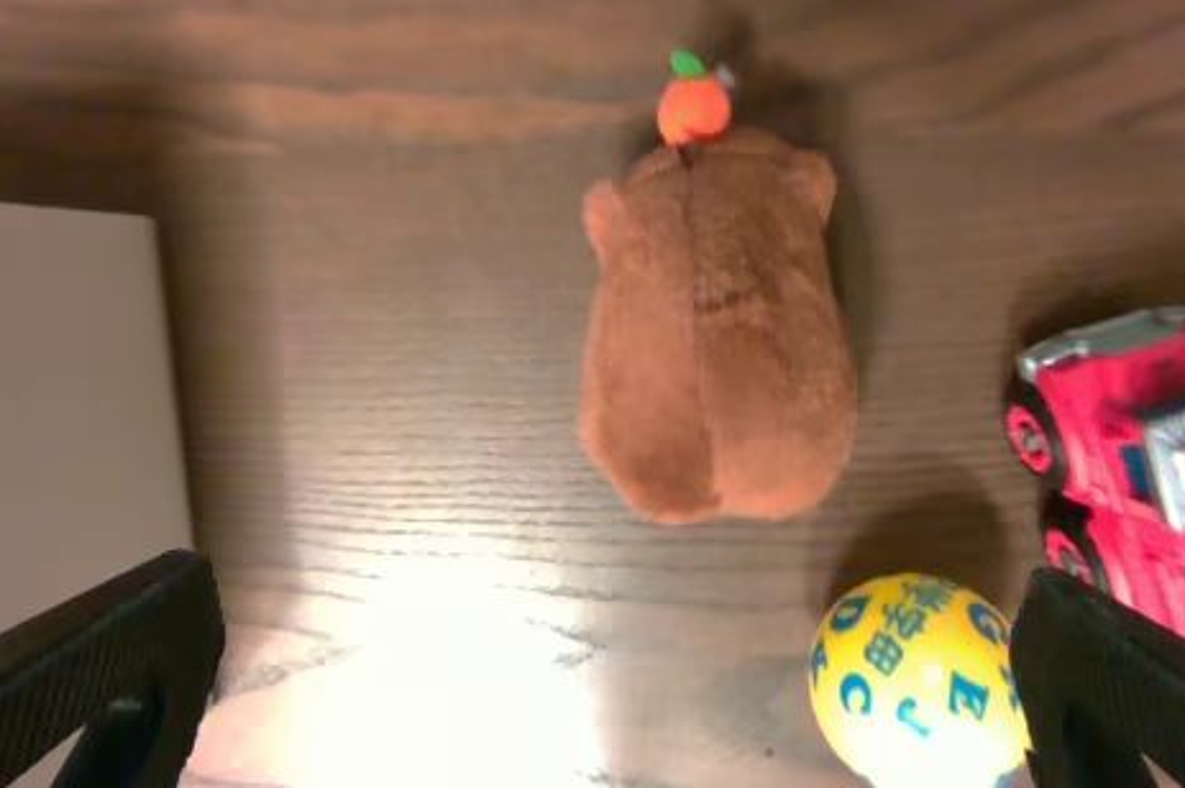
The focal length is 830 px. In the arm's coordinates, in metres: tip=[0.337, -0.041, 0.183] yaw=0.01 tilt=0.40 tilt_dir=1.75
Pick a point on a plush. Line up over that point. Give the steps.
Plush: at (717, 418)
Spot straight below the gripper: (640, 439)
Gap right in the picture ≈ 0.020 m
Gap up in the picture ≈ 0.007 m
Picture right, in the arm's axes = (cos(yaw), sin(yaw)) = (cos(0.01), sin(0.01)) = (1.000, 0.010)
Picture up, in the arm's axes = (-sin(yaw), cos(yaw)) = (-0.010, 1.000)
Move = gap right × picture right + gap up × picture up = 0.020 × (1.000, 0.010) + 0.007 × (-0.010, 1.000) = (0.020, 0.007) m
Target = tip + move = (0.337, -0.041) + (0.020, 0.007) = (0.357, -0.034) m
Length of the move = √(0.020² + 0.007²) = 0.021 m
Lined up already (within 0.02 m)? 0.021 ≥ 0.02, so no
